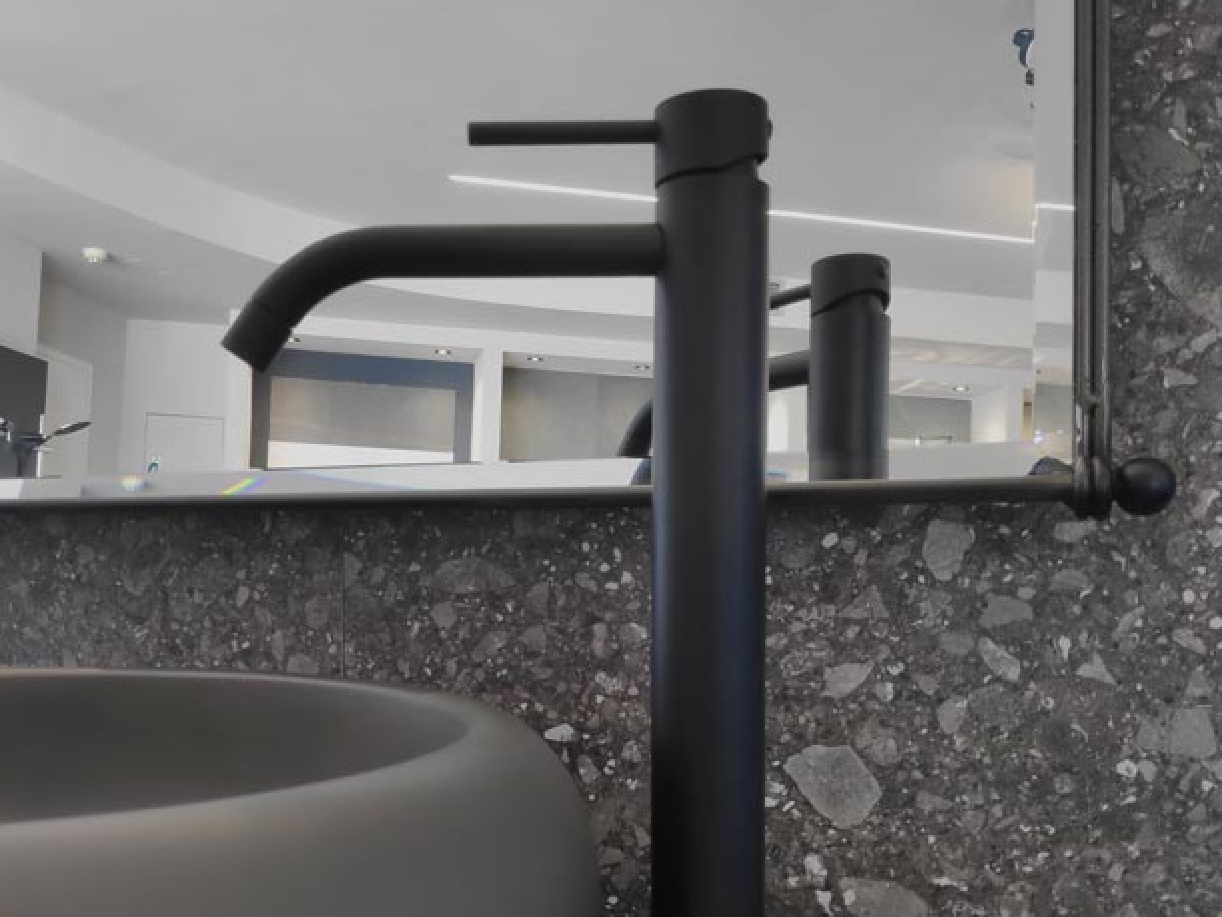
How far should the jaws open to grab the faucet handle lever? Answer: 0.3 inches.
Tell me how far into the scene the faucet spout at pixel [434, 262] sits, measured from the camera. Answer: 19.8 inches.
Size comparison between the faucet handle lever and the faucet spout at pixel [434, 262], please. Which is bigger? Answer: The faucet spout.
